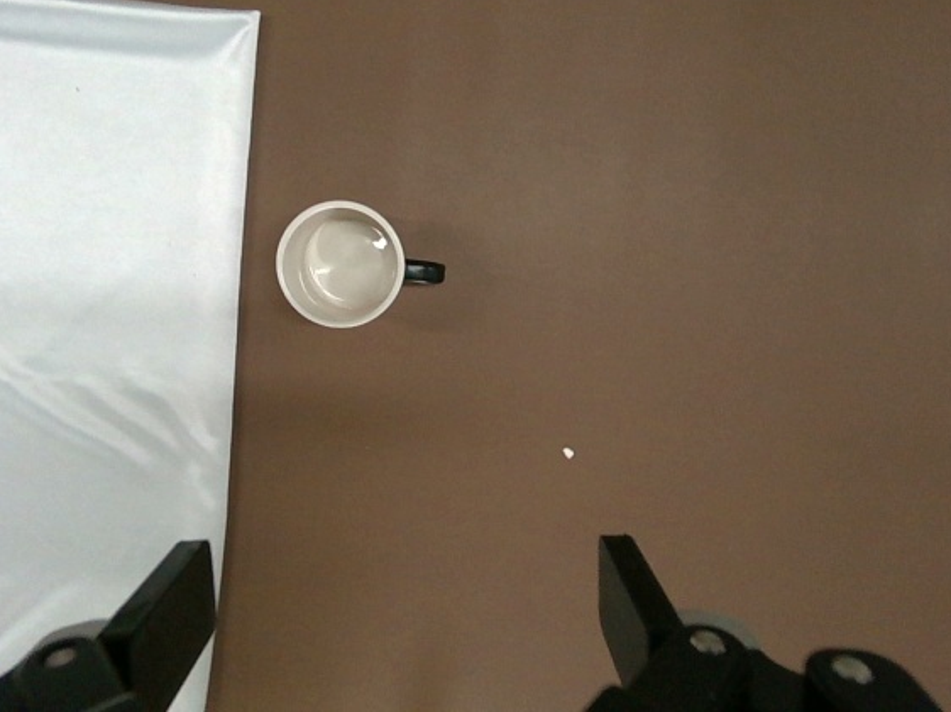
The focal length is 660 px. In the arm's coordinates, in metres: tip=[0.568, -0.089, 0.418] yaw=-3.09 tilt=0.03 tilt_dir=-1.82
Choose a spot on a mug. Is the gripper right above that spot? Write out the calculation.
Mug: at (342, 264)
Where the gripper would land: (429, 336)
Error right in the image ≈ -0.074 m
Error up in the image ≈ 0.064 m
Image right, in the arm's axes = (cos(yaw), sin(yaw)) = (cos(-3.09), sin(-3.09)) = (-0.999, -0.052)
Image up, in the arm's axes = (-sin(yaw), cos(yaw)) = (0.052, -0.999)
Move = error right × image right + error up × image up = -0.074 × (-0.999, -0.052) + 0.064 × (0.052, -0.999) = (0.077, -0.060) m
New position = tip + move = (0.568, -0.089) + (0.077, -0.060) = (0.645, -0.149) m
Length of the move = √(0.077² + (-0.060)²) = 0.098 m
Lined up (within 0.02 m)? 0.098 ≥ 0.02, so no
